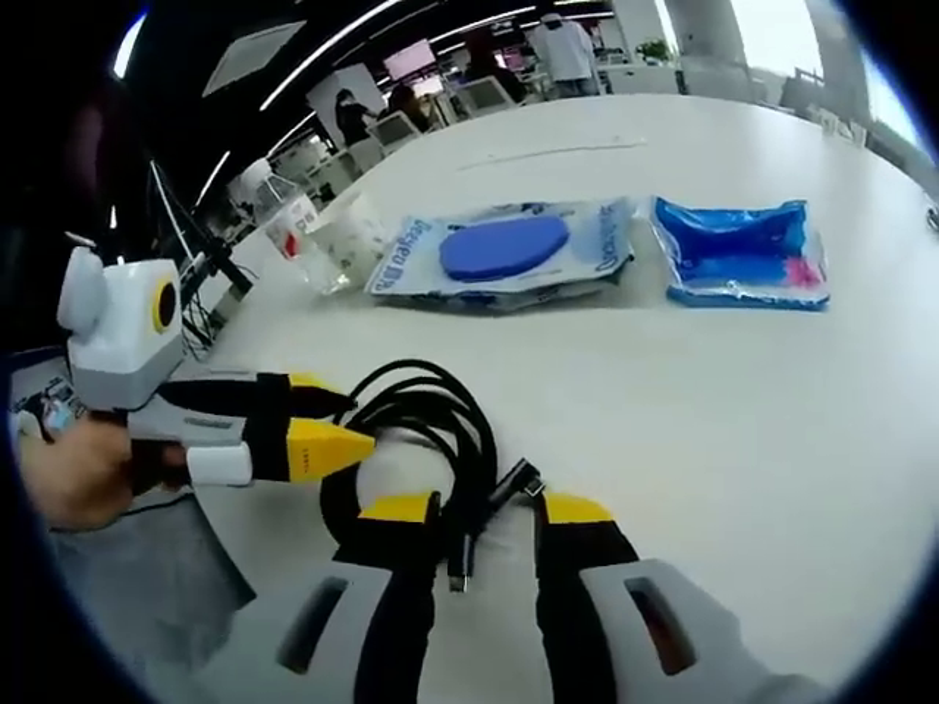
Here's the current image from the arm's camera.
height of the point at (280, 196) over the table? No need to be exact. Its height is 13 centimeters.
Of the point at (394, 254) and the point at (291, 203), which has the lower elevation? The point at (394, 254) is lower.
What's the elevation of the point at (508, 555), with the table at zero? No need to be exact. Its height is 0 centimeters.
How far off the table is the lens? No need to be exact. The camera is at 14 centimeters.
